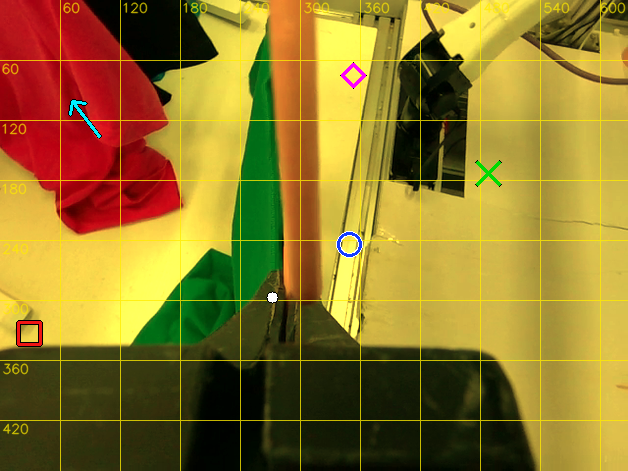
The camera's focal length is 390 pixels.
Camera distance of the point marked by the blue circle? About 53.4 centimetres.
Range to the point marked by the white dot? About 11.5 centimetres.
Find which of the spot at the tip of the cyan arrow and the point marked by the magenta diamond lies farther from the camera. The point marked by the magenta diamond.
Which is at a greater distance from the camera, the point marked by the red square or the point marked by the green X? The point marked by the green X.
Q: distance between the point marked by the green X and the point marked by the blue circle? About 25.1 centimetres.
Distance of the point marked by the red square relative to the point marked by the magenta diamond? About 60.3 centimetres.
